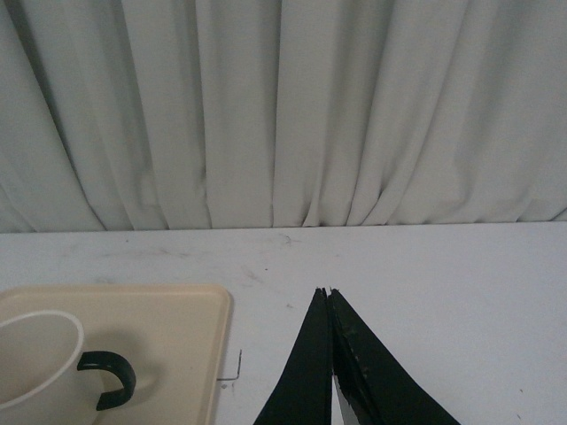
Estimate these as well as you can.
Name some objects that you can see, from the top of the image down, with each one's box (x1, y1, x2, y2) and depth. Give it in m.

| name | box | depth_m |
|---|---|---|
| white curtain | [0, 0, 567, 232] | 0.447 |
| beige tray | [0, 284, 230, 425] | 0.406 |

